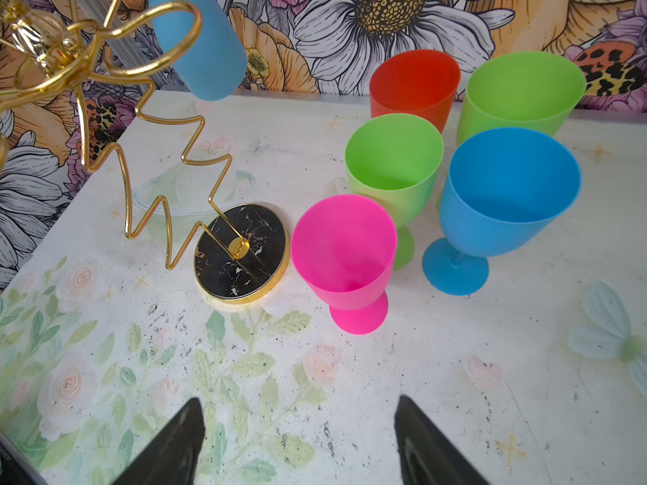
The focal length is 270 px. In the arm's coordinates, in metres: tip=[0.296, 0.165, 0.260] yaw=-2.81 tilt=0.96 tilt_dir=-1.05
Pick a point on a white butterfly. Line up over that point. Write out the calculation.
White butterfly: pixel (609, 342)
Where the gripper would land: (352, 404)
Offset right in the image ≈ 0.265 m
Offset up in the image ≈ 0.051 m
Image right, in the arm's axes = (cos(yaw), sin(yaw)) = (cos(-2.81), sin(-2.81)) = (-0.946, -0.326)
Image up, in the arm's axes = (-sin(yaw), cos(yaw)) = (0.326, -0.946)
Move = offset right * image right + offset up * image up = 0.265 * (-0.946, -0.326) + 0.051 * (0.326, -0.946) = (-0.234, -0.135) m
Target = tip + move = (0.296, 0.165) + (-0.234, -0.135) = (0.062, 0.030) m
Length of the move = sqrt((-0.234)^2 + (-0.135)^2) = 0.270 m
Lined up already (within 0.02 m)? 0.270 >= 0.02, so no
